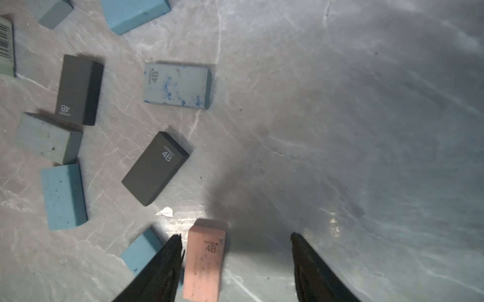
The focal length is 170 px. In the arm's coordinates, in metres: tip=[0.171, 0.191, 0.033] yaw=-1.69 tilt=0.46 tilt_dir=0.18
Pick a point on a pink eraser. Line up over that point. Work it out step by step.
Pink eraser: at (205, 244)
Spot straight below the gripper: (242, 223)
Offset right in the image ≈ -0.023 m
Offset up in the image ≈ -0.011 m
Image right, in the arm's axes = (cos(yaw), sin(yaw)) = (cos(-1.69), sin(-1.69)) = (-0.119, -0.993)
Image up, in the arm's axes = (-sin(yaw), cos(yaw)) = (0.993, -0.119)
Move = offset right × image right + offset up × image up = -0.023 × (-0.119, -0.993) + (-0.011) × (0.993, -0.119) = (-0.008, 0.024) m
New position = tip + move = (0.171, 0.191) + (-0.008, 0.024) = (0.163, 0.215) m
Length of the move = √((-0.008)² + 0.024²) = 0.025 m
Lined up already (within 0.02 m)? 0.025 ≥ 0.02, so no
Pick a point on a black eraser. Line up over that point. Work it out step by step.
Black eraser: at (163, 156)
Spot straight below the gripper: (242, 223)
Offset right in the image ≈ -0.053 m
Offset up in the image ≈ 0.044 m
Image right, in the arm's axes = (cos(yaw), sin(yaw)) = (cos(-1.69), sin(-1.69)) = (-0.119, -0.993)
Image up, in the arm's axes = (-sin(yaw), cos(yaw)) = (0.993, -0.119)
Move = offset right × image right + offset up × image up = -0.053 × (-0.119, -0.993) + 0.044 × (0.993, -0.119) = (0.050, 0.047) m
New position = tip + move = (0.171, 0.191) + (0.050, 0.047) = (0.221, 0.238) m
Length of the move = √(0.050² + 0.047²) = 0.069 m
Lined up already (within 0.02 m)? 0.069 ≥ 0.02, so no
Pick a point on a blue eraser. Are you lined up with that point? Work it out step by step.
Blue eraser: at (61, 178)
Spot straight below the gripper: (242, 223)
Offset right in the image ≈ -0.134 m
Offset up in the image ≈ 0.027 m
Image right, in the arm's axes = (cos(yaw), sin(yaw)) = (cos(-1.69), sin(-1.69)) = (-0.119, -0.993)
Image up, in the arm's axes = (-sin(yaw), cos(yaw)) = (0.993, -0.119)
Move = offset right × image right + offset up × image up = -0.134 × (-0.119, -0.993) + 0.027 × (0.993, -0.119) = (0.043, 0.130) m
New position = tip + move = (0.171, 0.191) + (0.043, 0.130) = (0.214, 0.321) m
Length of the move = √(0.043² + 0.130²) = 0.137 m
Lined up (within 0.02 m)? 0.137 ≥ 0.02, so no
